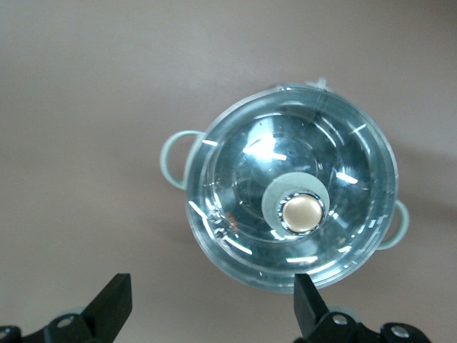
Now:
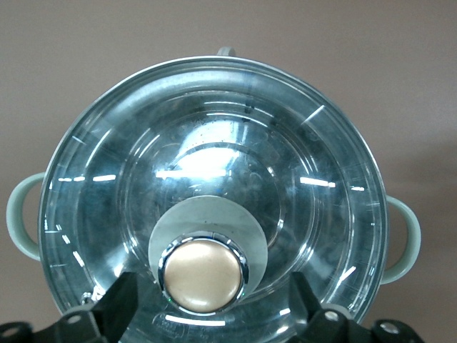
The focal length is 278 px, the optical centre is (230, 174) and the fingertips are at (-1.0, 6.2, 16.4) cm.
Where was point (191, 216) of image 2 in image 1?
[294, 182]
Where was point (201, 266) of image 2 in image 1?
[305, 208]
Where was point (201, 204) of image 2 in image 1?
[300, 176]
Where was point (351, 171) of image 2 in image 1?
[380, 176]
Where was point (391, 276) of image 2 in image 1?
[383, 246]
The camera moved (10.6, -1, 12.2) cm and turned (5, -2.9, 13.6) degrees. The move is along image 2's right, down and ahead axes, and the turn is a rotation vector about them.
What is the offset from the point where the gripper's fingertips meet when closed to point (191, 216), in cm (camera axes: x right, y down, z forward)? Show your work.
Match in image 1: (294, 182)
Lens distortion: small
With the camera's turn undone = (294, 182) rotated by (-5, 2.9, -13.6) degrees = (312, 189)
Shift in x = 312 - 191 = 121 px
Pixels from centre = 312 - 230 = 82 px
Depth = (focal length · move right - pixels from centre · move ahead) / shift = (278 · 10.6 - 82 · 12.2) / 121 = (2946.8 - 1000.4) / 121 = 1946.4 / 121 = 16.1 cm
Right of the camera = (x - centre x) · depth / focal length = (191 - 230) · 16.1 / 278 = -2.3 cm
Down from the camera = (y - centre y) · depth / focal length = (216 - 174) · 16.1 / 278 = 2.4 cm
From the fingertips = (right, down, depth) - fingertips = (-2.3, 2.4, 16.1) - (-1.0, 6.2, 16.4) = (-1.3, -3.8, -0.3) cm
Would closing now pinch that exact spot? no
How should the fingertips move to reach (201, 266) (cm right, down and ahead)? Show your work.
Match in image 1: (305, 208)
Lens distortion: small
With the camera's turn undone = (305, 208) rotated by (-5, 2.9, -13.6) degrees = (330, 213)
Shift in x = 330 - 201 = 129 px
Pixels from centre = 330 - 230 = 100 px
Depth = (focal length · move right - pixels from centre · move ahead) / shift = (278 · 10.6 - 100 · 12.2) / 129 = (2946.8 - 1220) / 129 = 1726.8 / 129 = 13.4 cm
Right of the camera = (x - centre x) · depth / focal length = (201 - 230) · 13.4 / 278 = -1.4 cm
Down from the camera = (y - centre y) · depth / focal length = (266 - 174) · 13.4 / 278 = 4.4 cm
From the fingertips = (right, down, depth) - fingertips = (-1.4, 4.4, 13.4) - (-1.0, 6.2, 16.4) = (-0.4, -1.8, -3.0) cm
Would closing now pinch that exact spot? no
